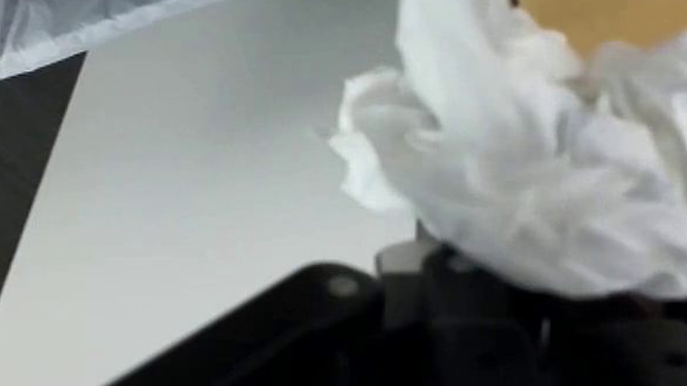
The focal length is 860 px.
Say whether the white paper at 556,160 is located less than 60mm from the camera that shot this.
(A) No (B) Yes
A
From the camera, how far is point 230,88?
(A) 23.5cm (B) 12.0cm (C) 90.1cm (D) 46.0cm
C
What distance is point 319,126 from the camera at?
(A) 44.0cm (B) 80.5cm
B
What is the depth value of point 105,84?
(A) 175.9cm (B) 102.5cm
B
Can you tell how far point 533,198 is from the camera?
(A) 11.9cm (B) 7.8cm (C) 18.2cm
A
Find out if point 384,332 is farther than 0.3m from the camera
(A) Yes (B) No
B
